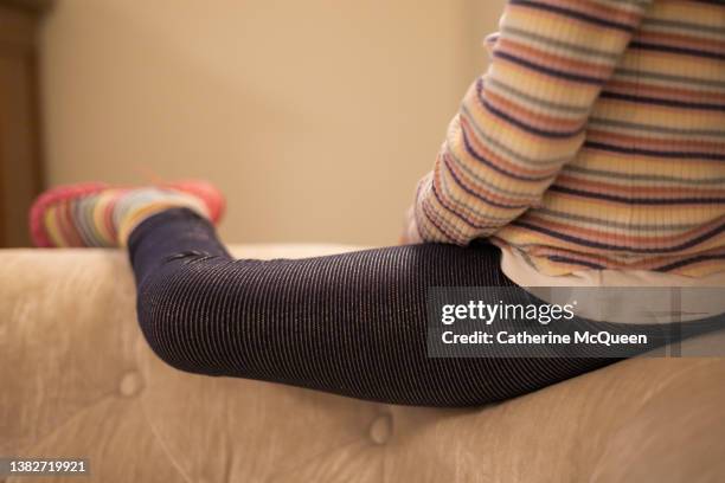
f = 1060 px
I want to know how far the navy blue leggings at (321,319) is from point (480,245). Roughly is fine. -> About 135 mm, straight-line.
Guess how far the navy blue leggings at (321,319) is from the lens. Roughly is fine. -> About 780 mm from the camera.
Need depth of point (668,303) from the camera. Roughly is fine. -> Roughly 749 mm.
From the camera, how far is point (403,297)? Roughly is fine. -> 782 mm or so.
How far off is point (456,397) from whoever took this picture? Roughly is fine. -> Estimated at 804 mm.
Please report the distance between the lens and point (480,245). Roughly is fine. -> Around 812 mm.
